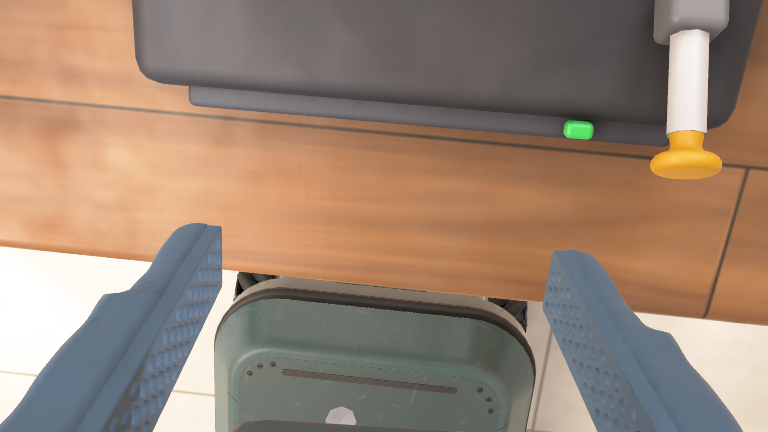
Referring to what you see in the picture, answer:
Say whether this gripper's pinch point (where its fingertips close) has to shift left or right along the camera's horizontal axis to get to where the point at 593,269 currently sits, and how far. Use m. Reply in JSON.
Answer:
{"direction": "right", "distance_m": 0.048}

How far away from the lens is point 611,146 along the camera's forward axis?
11.72 inches

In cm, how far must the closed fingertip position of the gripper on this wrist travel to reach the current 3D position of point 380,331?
79.4

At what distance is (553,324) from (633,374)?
42 mm

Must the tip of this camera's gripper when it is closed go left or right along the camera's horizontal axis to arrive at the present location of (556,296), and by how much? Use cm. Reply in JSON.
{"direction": "right", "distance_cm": 4.0}

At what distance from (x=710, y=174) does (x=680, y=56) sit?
0.04 metres

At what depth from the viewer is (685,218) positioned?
30.7 centimetres

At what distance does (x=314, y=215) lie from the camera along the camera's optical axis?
32.0 centimetres

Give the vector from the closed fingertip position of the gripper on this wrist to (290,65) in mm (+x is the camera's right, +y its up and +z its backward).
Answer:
(-34, 67, -72)

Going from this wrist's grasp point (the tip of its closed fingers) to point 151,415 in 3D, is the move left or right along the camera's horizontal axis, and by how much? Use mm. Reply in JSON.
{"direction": "left", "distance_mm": 41}

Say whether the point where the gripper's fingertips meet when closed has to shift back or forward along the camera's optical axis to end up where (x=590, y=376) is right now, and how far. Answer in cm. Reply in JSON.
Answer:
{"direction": "back", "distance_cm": 3.5}

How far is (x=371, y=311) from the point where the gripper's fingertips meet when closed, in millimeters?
807

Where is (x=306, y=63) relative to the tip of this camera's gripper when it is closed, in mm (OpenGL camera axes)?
(-28, 67, -72)

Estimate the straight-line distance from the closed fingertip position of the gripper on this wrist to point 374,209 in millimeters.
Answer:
149

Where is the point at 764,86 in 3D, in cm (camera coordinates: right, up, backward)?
(16.0, 5.4, -28.4)

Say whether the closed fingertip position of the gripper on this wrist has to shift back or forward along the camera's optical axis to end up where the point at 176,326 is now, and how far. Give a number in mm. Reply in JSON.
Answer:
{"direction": "back", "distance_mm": 40}

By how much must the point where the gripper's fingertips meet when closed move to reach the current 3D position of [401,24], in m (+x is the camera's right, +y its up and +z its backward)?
(0.006, 0.079, -0.064)

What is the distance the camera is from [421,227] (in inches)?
12.52

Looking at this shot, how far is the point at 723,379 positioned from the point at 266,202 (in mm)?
1124

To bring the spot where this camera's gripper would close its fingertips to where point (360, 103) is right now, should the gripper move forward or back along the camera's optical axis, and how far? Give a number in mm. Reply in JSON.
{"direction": "forward", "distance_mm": 80}
